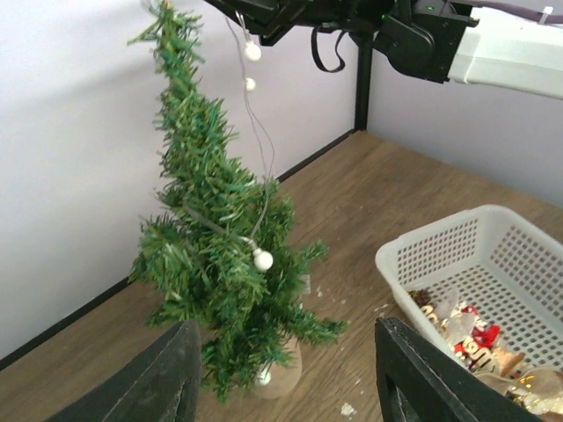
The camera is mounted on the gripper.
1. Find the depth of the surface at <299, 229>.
29.4 inches
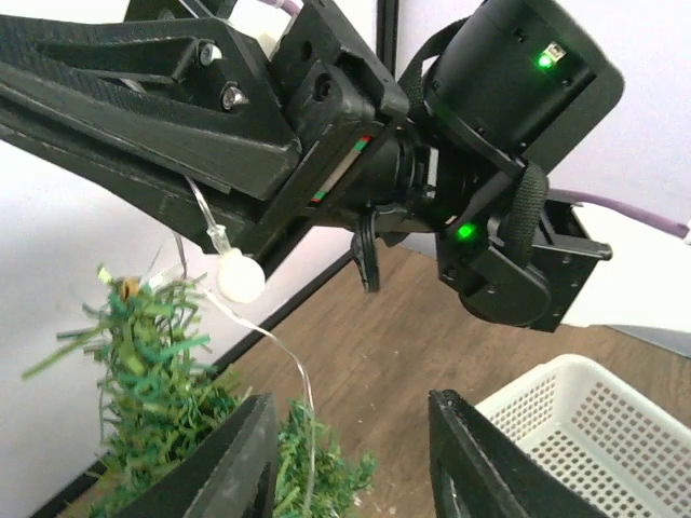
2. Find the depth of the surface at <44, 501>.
21.3 inches
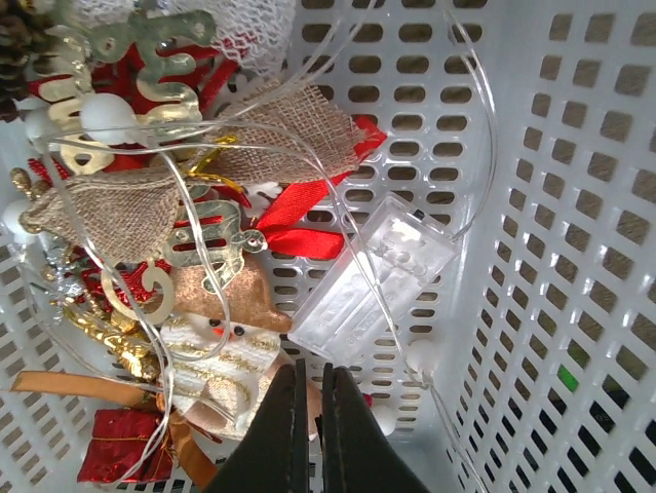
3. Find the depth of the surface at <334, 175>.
5.6 inches
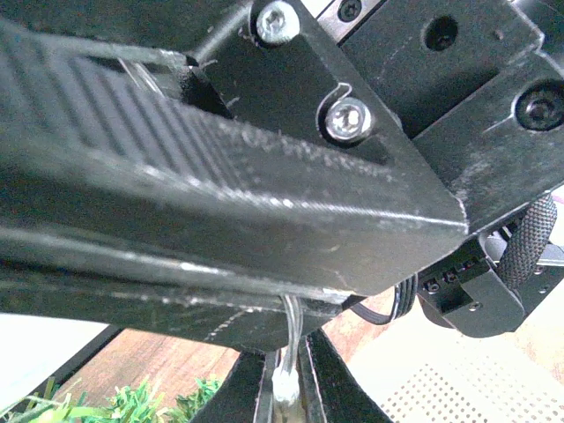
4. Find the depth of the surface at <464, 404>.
20.7 inches
